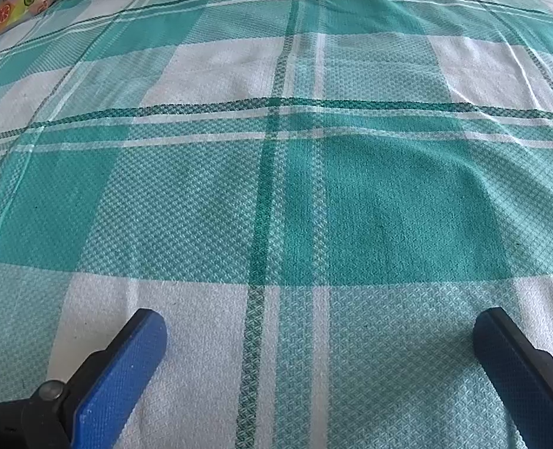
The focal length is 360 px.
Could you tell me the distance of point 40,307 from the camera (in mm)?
128

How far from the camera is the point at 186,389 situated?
10.7 centimetres

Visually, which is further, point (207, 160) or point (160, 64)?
point (160, 64)

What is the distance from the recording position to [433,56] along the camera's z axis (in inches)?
7.49

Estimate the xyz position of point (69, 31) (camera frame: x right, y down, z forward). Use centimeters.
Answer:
(-22.7, -19.8, 30.1)

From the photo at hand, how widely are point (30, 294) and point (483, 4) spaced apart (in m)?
0.386

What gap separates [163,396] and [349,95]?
6.33 inches

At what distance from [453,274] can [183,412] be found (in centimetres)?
10.3

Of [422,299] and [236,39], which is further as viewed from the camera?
[236,39]

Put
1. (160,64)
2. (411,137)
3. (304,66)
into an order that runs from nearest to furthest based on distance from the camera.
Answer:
(411,137)
(304,66)
(160,64)

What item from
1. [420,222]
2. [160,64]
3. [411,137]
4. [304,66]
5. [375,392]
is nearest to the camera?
[375,392]

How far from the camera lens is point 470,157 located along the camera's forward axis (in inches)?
5.72

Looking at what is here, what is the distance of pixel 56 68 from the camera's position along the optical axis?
9.86 inches

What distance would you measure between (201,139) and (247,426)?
0.127 metres

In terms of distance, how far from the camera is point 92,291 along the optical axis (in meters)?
0.130

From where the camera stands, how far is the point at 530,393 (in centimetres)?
6.4

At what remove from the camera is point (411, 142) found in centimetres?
15.3

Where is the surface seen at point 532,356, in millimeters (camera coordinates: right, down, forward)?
(63, 34, 70)

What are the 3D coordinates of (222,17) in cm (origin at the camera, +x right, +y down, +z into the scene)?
(-4.7, -16.3, 25.4)

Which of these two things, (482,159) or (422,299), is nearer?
(422,299)

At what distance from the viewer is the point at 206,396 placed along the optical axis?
0.106 m

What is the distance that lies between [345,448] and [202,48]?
0.240m

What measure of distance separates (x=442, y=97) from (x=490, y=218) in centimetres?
7.9
